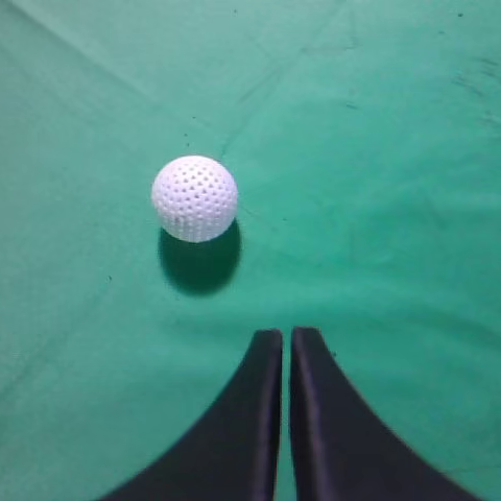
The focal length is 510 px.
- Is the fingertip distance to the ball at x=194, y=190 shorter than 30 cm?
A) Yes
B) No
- A
